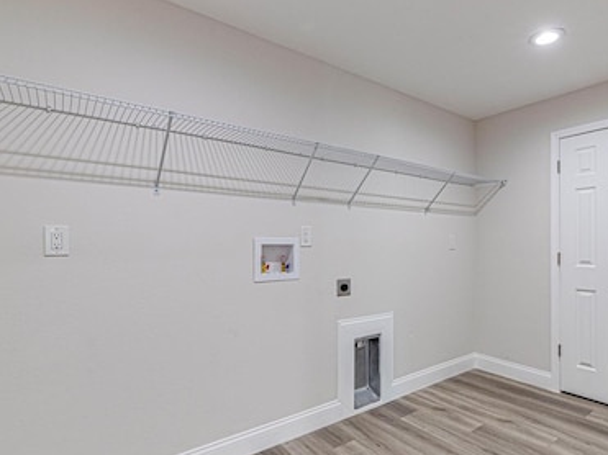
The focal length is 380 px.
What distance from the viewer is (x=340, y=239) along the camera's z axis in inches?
103

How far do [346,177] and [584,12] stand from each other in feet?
5.26

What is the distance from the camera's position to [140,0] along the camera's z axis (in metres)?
2.01

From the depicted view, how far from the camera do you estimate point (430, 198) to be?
3.18m

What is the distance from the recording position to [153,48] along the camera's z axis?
2.03 meters

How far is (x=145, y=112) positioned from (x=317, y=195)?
1.07 m

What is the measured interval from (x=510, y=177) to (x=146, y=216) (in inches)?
114

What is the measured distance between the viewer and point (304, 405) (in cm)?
240

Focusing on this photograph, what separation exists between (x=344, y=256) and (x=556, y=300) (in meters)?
1.80

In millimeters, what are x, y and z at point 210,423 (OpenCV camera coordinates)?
(-473, 1040, 2079)

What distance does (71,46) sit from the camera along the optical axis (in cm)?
185

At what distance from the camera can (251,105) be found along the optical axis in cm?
228

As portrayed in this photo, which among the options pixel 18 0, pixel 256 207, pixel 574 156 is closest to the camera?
pixel 18 0

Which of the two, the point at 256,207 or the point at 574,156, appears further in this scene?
the point at 574,156

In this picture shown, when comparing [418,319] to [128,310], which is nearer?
[128,310]

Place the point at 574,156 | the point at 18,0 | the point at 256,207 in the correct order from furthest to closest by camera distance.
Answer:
the point at 574,156 > the point at 256,207 > the point at 18,0

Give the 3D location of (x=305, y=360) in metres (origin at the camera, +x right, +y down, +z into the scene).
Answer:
(0.03, 0.85, 2.42)

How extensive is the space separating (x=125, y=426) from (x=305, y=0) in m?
2.21

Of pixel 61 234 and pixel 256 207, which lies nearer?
pixel 61 234

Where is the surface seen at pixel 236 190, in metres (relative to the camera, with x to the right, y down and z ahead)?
(-0.35, -0.20, 2.22)

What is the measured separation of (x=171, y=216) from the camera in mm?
2030

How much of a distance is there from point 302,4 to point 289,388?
2.15 m

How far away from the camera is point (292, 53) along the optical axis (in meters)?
2.46
